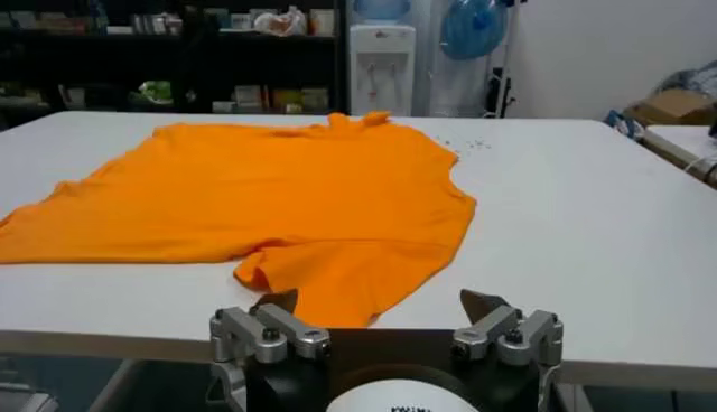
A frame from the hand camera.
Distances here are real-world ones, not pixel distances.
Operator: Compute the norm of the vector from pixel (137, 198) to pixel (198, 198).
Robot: 0.082 m
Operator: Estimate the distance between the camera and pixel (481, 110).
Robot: 2.086 m
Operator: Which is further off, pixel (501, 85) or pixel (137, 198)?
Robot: Pixel (501, 85)
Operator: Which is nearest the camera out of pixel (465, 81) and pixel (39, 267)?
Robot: Pixel (39, 267)
